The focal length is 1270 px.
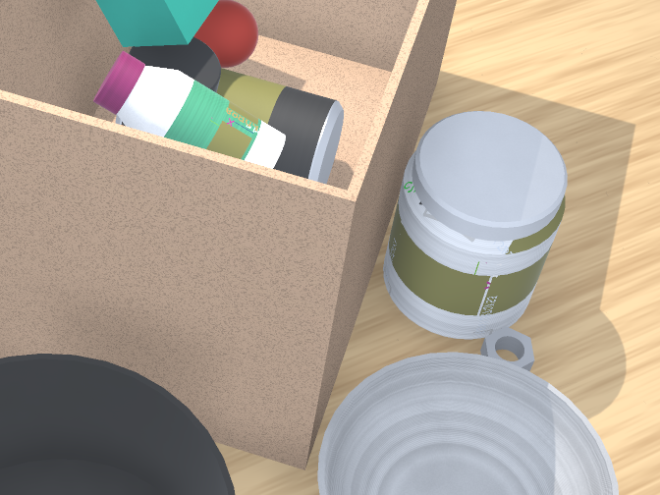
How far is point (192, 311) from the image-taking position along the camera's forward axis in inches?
22.70

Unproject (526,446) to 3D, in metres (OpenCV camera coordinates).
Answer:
(0.103, 0.104, 0.668)

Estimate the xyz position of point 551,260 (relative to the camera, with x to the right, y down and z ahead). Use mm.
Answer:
(132, 8, 761)

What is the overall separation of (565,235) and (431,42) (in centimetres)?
17.4

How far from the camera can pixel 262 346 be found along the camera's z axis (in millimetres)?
582

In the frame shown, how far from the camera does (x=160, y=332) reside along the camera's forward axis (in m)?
0.598

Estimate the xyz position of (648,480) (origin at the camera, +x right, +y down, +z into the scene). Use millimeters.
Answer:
(168, 123, 678)

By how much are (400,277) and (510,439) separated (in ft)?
0.348

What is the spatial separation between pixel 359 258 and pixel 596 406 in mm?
184

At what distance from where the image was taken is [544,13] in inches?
35.21

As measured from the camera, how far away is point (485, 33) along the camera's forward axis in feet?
2.872

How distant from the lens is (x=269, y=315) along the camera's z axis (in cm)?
56.1

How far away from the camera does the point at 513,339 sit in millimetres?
710

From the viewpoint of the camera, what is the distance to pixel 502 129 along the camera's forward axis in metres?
0.677

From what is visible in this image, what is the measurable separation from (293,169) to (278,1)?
155mm

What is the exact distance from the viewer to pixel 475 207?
2.107ft
